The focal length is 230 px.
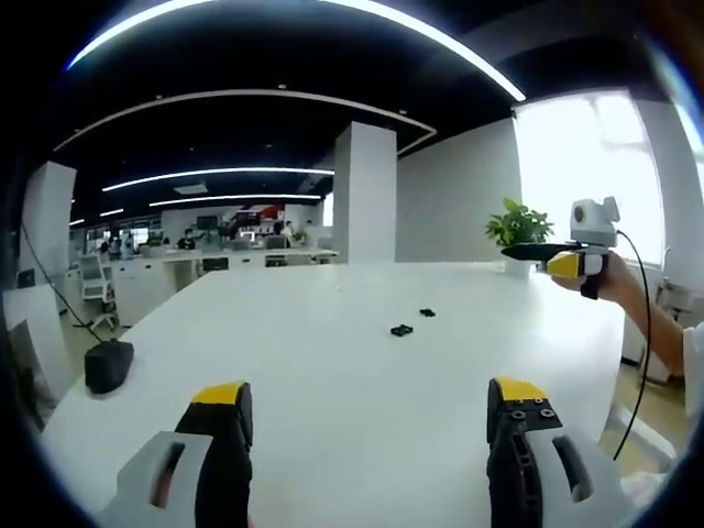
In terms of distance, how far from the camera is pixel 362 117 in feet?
8.979

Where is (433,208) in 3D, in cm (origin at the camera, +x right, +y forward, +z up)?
(109.2, 335.4, 105.7)

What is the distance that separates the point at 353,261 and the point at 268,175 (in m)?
3.591

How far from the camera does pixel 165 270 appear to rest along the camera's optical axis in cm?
193.3

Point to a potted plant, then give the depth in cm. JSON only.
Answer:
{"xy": [517, 228], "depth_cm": 89.4}

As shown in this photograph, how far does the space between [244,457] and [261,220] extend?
551.2 centimetres

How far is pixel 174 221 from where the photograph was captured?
4.686m

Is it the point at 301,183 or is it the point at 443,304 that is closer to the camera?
the point at 443,304

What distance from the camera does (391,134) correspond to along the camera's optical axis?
116.91 inches

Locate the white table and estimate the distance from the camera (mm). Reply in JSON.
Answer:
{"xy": [330, 385], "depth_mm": 195}

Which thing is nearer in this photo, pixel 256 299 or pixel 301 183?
pixel 256 299

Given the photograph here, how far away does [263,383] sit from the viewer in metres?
0.188

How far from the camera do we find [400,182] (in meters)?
4.042

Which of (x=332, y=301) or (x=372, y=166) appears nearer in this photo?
(x=332, y=301)

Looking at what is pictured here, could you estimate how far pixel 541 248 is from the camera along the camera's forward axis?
0.947ft

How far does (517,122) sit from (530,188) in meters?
0.880

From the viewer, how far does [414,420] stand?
14.7cm

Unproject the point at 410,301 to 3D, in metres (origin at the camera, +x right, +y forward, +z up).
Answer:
(0.102, 0.486, -0.052)

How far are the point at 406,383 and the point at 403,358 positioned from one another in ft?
0.167
